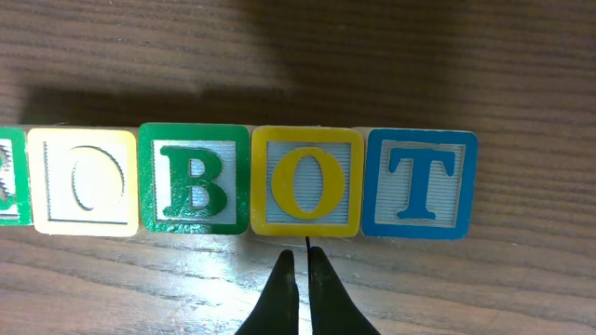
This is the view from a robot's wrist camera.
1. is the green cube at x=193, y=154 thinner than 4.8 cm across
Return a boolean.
True
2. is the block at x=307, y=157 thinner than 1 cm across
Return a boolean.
False
